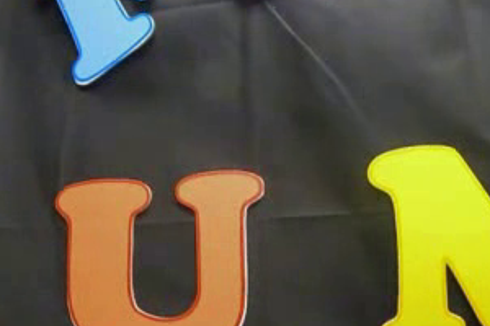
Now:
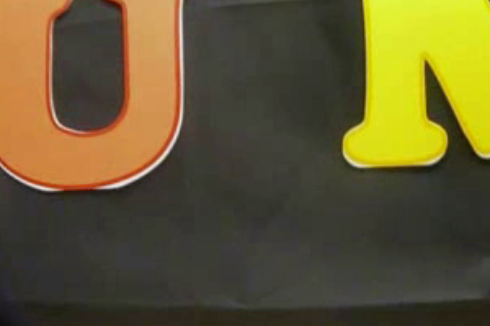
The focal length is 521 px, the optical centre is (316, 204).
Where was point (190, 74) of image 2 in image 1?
[253, 271]
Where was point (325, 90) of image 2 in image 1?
[364, 287]
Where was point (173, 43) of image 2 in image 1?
[238, 248]
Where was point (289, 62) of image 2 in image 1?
[336, 264]
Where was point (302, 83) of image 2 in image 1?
[345, 281]
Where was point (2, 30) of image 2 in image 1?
[87, 220]
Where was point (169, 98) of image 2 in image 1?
[234, 295]
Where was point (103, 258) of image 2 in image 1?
out of view
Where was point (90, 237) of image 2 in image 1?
out of view
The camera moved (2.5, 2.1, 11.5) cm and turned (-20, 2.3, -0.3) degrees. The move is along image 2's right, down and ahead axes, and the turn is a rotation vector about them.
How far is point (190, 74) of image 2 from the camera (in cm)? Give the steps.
Match in image 1: (253, 271)
Lens distortion: too large to triangulate
Depth by eye ≈ 48.1 cm
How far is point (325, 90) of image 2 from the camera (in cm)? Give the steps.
Match in image 1: (364, 287)
Lens distortion: too large to triangulate
Depth by eye ≈ 47.8 cm
